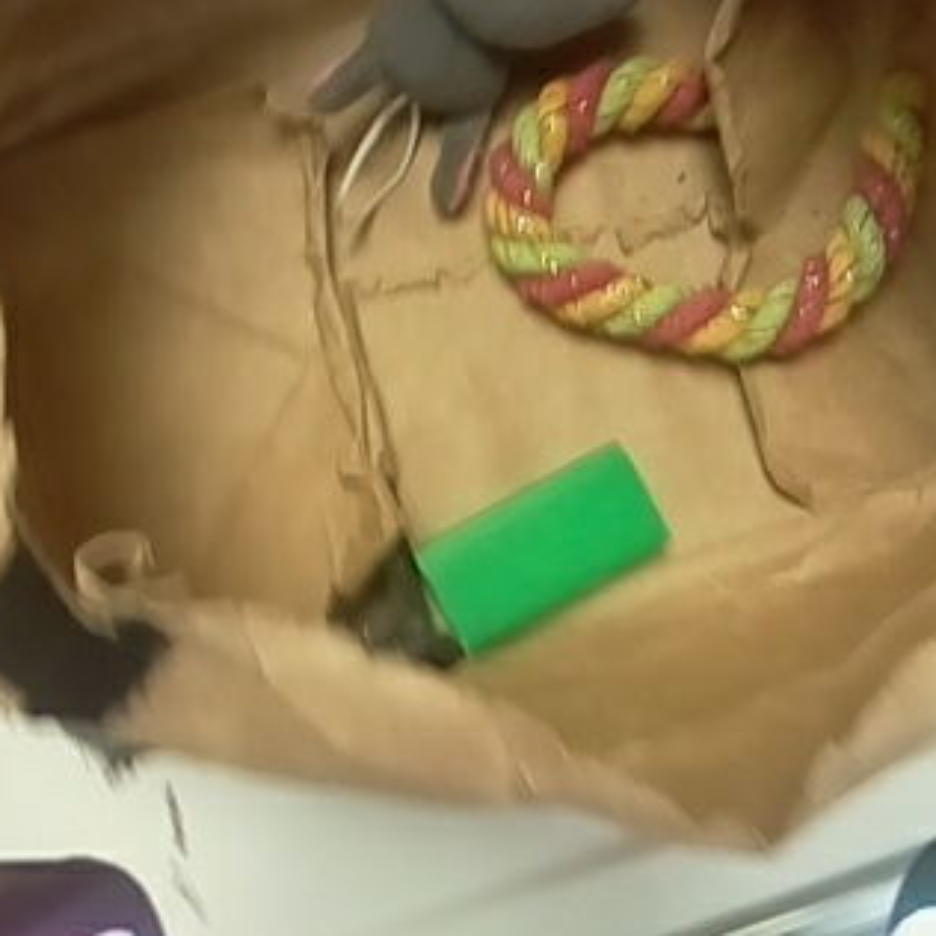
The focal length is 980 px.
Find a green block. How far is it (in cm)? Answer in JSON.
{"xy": [534, 552], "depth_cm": 25.1}
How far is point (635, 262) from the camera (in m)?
0.266
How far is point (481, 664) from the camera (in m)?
0.255
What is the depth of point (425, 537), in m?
0.261
